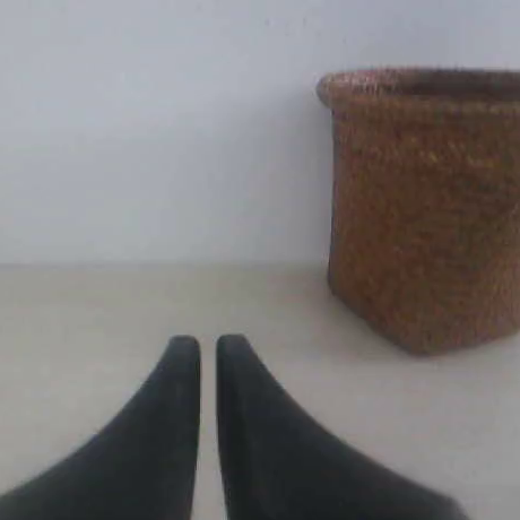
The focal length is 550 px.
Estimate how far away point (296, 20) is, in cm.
58.7
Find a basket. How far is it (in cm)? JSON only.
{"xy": [452, 164], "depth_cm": 44.0}
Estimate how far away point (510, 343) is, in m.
0.56
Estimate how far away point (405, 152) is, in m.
0.45
